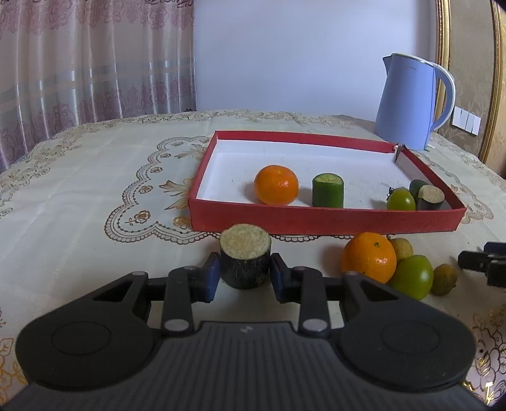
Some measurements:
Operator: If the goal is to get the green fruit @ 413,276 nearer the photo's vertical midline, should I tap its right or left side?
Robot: Right
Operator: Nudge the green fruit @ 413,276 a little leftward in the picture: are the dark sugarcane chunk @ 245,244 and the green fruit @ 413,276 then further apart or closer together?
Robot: Closer together
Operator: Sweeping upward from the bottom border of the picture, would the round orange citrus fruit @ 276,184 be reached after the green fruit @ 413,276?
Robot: Yes
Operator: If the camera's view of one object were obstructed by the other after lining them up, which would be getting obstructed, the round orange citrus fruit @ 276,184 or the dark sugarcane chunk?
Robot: The round orange citrus fruit
